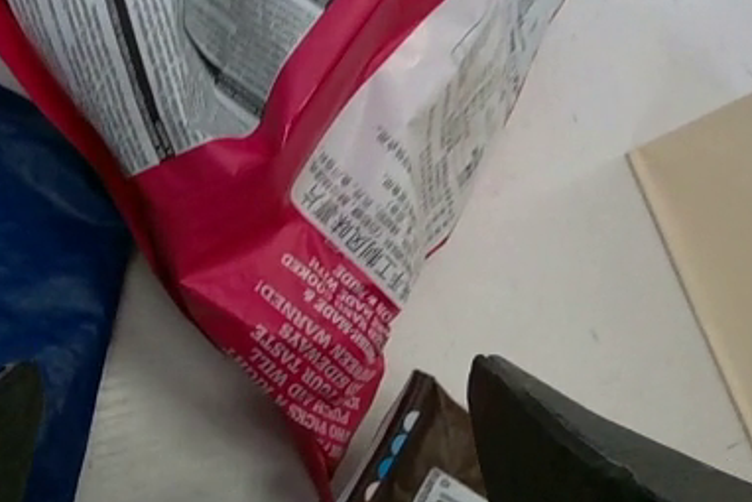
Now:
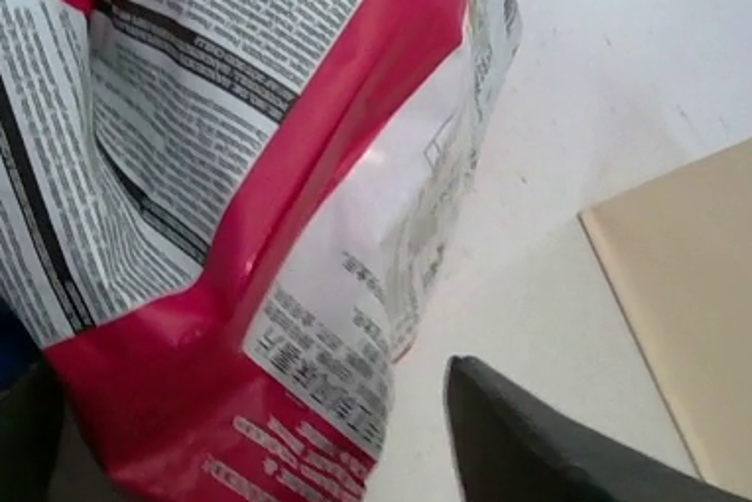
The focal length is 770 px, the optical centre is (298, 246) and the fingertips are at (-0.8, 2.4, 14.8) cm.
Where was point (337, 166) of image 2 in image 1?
[375, 53]
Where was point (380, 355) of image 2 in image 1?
[406, 217]
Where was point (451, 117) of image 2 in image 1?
[478, 24]
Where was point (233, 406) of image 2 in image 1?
[280, 242]
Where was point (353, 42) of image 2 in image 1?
out of view
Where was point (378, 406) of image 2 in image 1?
[403, 261]
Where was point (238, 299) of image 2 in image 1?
[285, 141]
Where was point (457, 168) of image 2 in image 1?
[489, 77]
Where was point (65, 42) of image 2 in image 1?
out of view
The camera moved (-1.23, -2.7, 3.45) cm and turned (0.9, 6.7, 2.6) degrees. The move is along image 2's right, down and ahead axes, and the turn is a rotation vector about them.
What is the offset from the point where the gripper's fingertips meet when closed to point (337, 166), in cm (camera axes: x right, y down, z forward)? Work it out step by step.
Match in image 1: (375, 53)
Lens distortion: small
With the camera's turn undone = (375, 53) rotated by (-0.9, -6.7, -2.6) degrees = (276, 65)
Disparity in y = 65 − 166 = -101 px
Pixels from centre = 65 − 246 = -181 px
Depth = (focal length × move down − pixels from centre × move ahead) / disparity = (770 × (-2.7) − (-181) × 3.45) / (-101) = (-2079 − (-624.45)) / (-101) = -1454.55 / (-101) = 14.4 cm
Right of the camera = (x − centre x) × depth / focal length = (337 − 298) × 14.4 / 770 = 0.7 cm
Down from the camera = (y − centre y) × depth / focal length = (166 − 246) × 14.4 / 770 = -1.5 cm
From the fingertips = (right, down, depth) − fingertips = (0.7, -1.5, 14.4) − (-0.8, 2.4, 14.8) = (1.5, -3.9, -0.4) cm
Between the fingers? no
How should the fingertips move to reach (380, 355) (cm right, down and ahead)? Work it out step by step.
Match in image 1: (406, 217)
Lens distortion: small
With the camera's turn undone = (406, 217) rotated by (-0.9, -6.7, -2.6) degrees = (314, 227)
Disparity in y = 227 − 355 = -128 px
Pixels from centre = 227 − 246 = -19 px
Depth = (focal length × move down − pixels from centre × move ahead) / disparity = (770 × (-2.7) − (-19) × 3.45) / (-128) = (-2079 − (-65.55)) / (-128) = -2013.45 / (-128) = 15.7 cm
Right of the camera = (x − centre x) × depth / focal length = (380 − 298) × 15.7 / 770 = 1.7 cm
Down from the camera = (y − centre y) × depth / focal length = (355 − 246) × 15.7 / 770 = 2.2 cm
From the fingertips = (right, down, depth) − fingertips = (1.7, 2.2, 15.7) − (-0.8, 2.4, 14.8) = (2.5, -0.2, 0.9) cm
Between the fingers? maybe
